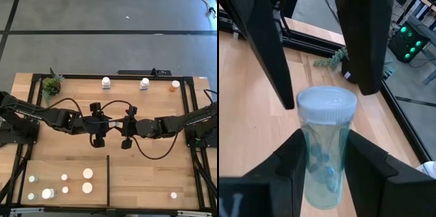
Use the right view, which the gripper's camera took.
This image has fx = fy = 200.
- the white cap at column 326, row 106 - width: 2.5 centimetres
